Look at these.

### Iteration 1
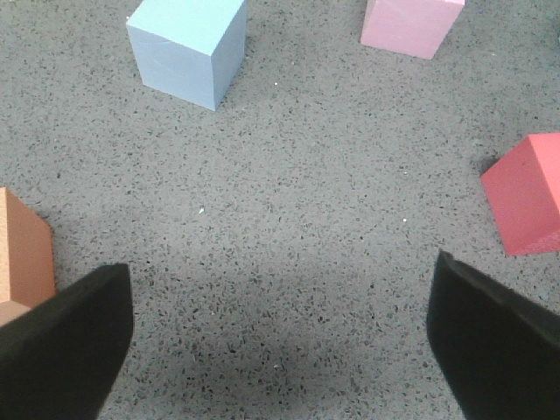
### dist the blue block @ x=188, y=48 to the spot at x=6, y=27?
17.6 centimetres.

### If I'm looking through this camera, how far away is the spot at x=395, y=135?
33.3 centimetres.


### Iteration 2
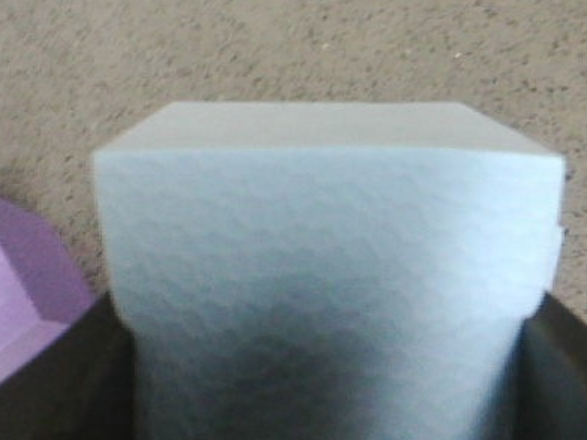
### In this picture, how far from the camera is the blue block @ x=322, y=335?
9.6 centimetres.

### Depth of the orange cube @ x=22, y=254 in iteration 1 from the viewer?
22.4 centimetres.

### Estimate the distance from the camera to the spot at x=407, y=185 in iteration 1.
31.6 centimetres.

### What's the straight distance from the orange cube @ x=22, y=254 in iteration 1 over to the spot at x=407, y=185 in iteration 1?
24.7 centimetres.

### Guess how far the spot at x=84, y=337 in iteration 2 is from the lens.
9.5 centimetres.

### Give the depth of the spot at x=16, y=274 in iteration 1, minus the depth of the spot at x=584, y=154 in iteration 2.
-6.8 centimetres.

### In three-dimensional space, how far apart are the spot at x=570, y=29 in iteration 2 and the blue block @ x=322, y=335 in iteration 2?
24.4 centimetres.

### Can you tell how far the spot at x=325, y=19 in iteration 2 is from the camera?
31.3 centimetres.

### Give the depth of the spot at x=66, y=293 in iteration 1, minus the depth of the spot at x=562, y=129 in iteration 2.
-20.3 centimetres.

